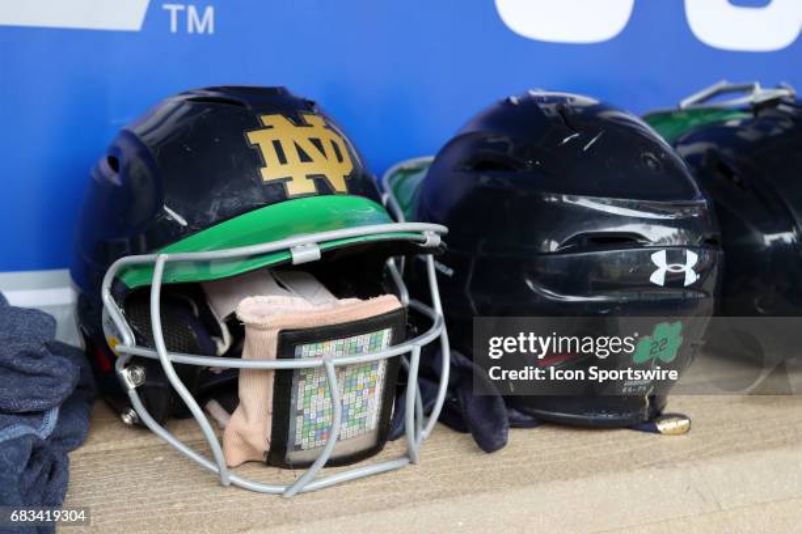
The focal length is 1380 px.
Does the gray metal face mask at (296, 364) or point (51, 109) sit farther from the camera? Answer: point (51, 109)
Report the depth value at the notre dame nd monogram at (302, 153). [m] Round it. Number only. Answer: 0.97
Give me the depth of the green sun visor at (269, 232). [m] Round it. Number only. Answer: 0.94
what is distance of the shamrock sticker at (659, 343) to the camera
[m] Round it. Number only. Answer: 1.03
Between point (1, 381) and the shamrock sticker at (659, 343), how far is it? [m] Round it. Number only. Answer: 0.47
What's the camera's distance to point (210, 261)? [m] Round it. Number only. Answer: 0.93
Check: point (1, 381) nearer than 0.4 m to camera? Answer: No
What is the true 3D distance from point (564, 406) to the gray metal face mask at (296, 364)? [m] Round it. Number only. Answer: 0.25
